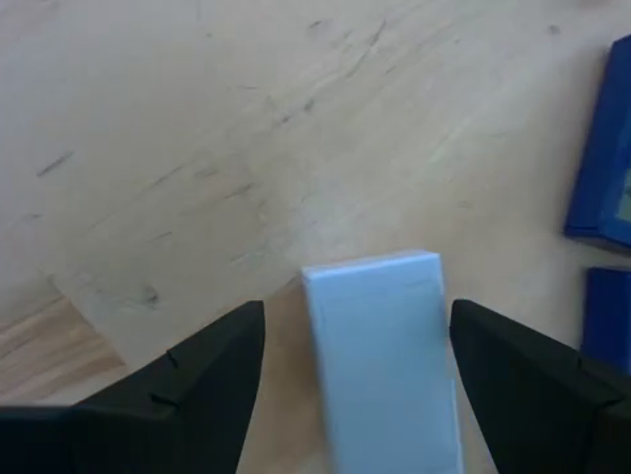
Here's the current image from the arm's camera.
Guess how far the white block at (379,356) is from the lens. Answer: 106 millimetres
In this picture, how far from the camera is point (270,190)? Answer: 114 millimetres
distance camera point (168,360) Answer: 72 millimetres
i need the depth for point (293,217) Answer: 115 millimetres
